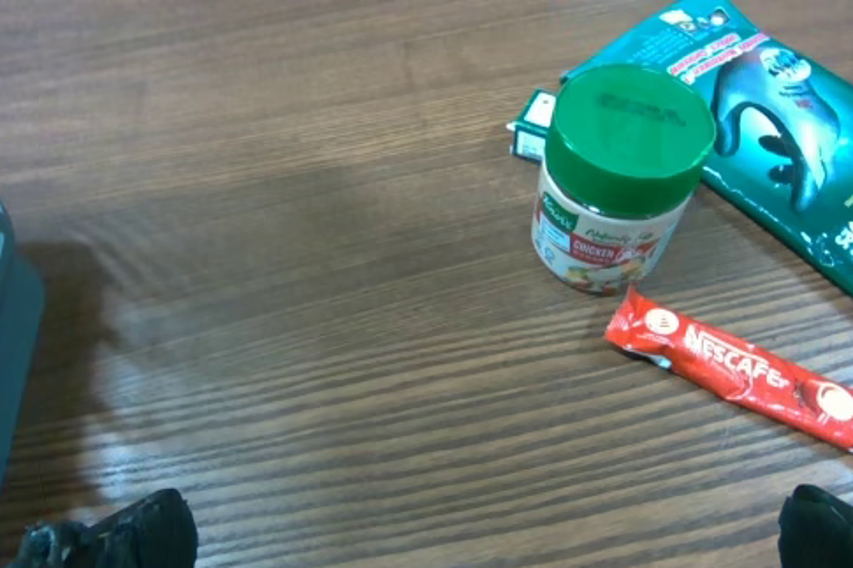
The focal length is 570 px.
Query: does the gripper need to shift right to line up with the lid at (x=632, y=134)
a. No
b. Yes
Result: b.
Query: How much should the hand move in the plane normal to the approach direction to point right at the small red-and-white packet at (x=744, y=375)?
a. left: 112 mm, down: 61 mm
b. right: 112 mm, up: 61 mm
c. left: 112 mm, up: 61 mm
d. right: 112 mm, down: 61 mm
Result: d.
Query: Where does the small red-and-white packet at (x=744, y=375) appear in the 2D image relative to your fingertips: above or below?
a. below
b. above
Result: b.
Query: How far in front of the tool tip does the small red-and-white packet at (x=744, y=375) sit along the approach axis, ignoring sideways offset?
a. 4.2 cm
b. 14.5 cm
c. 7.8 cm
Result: b.
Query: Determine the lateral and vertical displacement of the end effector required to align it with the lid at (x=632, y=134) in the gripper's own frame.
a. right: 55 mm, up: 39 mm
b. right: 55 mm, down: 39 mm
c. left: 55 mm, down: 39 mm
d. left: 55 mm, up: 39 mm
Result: a.
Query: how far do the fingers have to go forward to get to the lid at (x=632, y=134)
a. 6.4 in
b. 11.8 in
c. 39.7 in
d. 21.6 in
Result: a.
